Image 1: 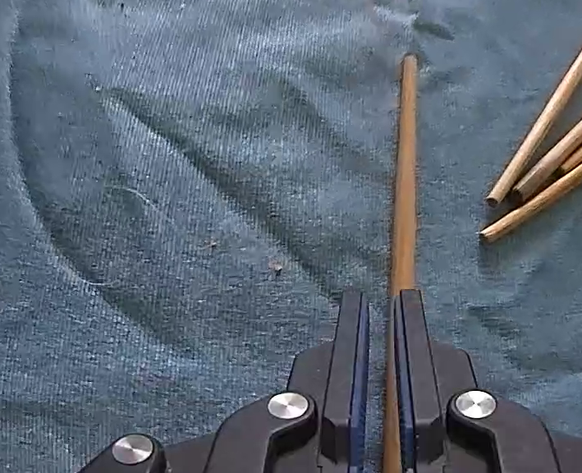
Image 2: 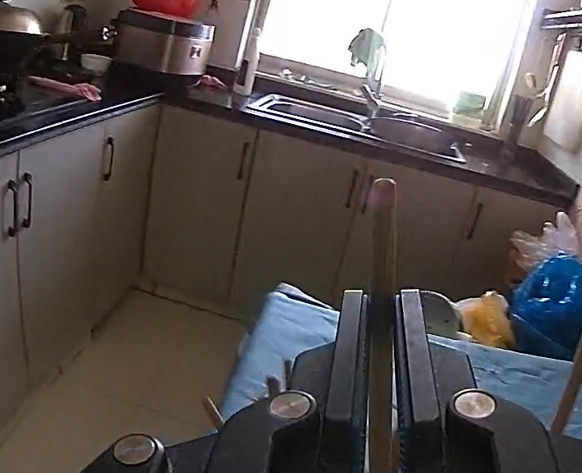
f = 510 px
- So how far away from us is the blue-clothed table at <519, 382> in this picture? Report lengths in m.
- 0.640 meters
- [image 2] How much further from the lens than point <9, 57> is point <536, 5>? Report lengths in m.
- 0.698 meters
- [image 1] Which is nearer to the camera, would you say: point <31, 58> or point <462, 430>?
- point <462, 430>
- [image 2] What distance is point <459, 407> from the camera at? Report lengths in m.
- 0.080 meters
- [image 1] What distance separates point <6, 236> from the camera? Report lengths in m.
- 0.137 meters
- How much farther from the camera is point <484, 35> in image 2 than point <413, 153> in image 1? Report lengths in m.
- 1.731 meters
